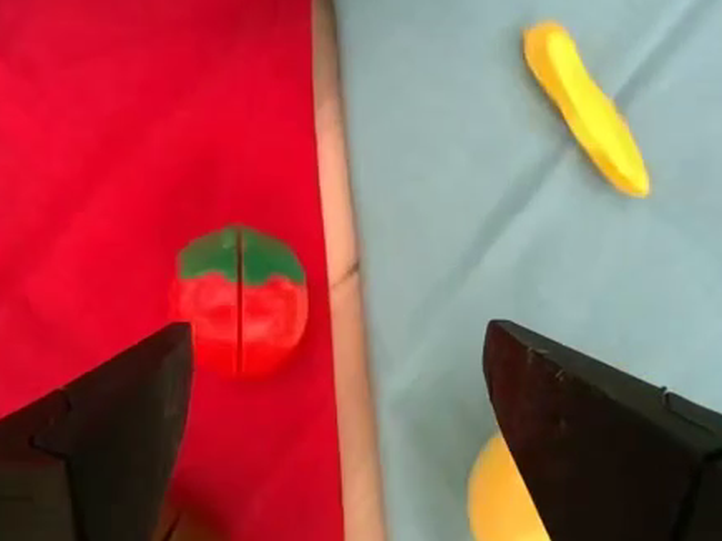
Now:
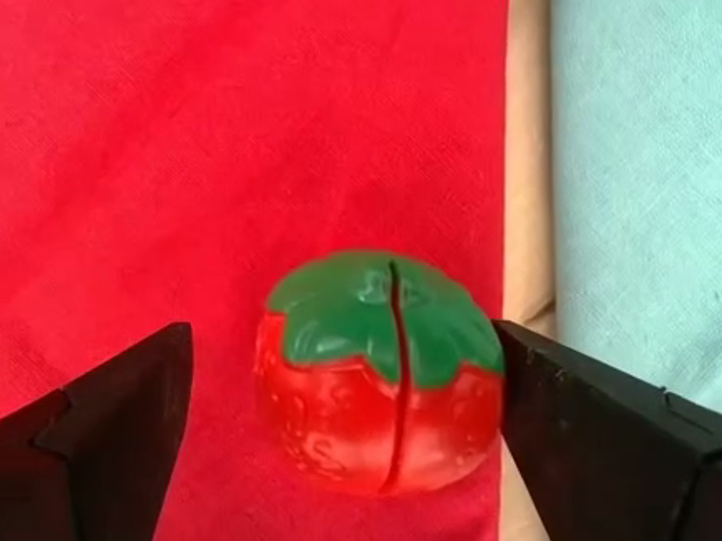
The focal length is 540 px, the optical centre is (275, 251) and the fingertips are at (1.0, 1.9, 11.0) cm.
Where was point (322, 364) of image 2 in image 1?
[198, 282]
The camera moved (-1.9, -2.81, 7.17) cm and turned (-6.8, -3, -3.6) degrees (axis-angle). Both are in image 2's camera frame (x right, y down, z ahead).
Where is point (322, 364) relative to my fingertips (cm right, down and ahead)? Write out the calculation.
Match in image 1: (198, 282)
Lens distortion: small
Without the rotation = (198, 282) rotated by (6.8, 3, 3.6) degrees = (227, 214)
Parallax in y = 214 − 364 = -150 px
Pixels from centre = 214 − 251 = -37 px
Depth = (focal length × move down − pixels from centre × move ahead) / parallax = (540 × (-2.81) − (-37) × 7.17) / (-150) = (-1517.4 − (-265.29)) / (-150) = -1252.11 / (-150) = 8.3 cm
Right of the camera = (x − centre x) × depth / focal length = (322 − 275) × 8.3 / 540 = 0.7 cm
Down from the camera = (y − centre y) × depth / focal length = (364 − 251) × 8.3 / 540 = 1.7 cm
Offset = (right, down, depth) − fingertips = (0.7, 1.7, 8.3) − (1.0, 1.9, 11.0) = (-0.3, -0.2, -2.7) cm
Between the fingers? maybe
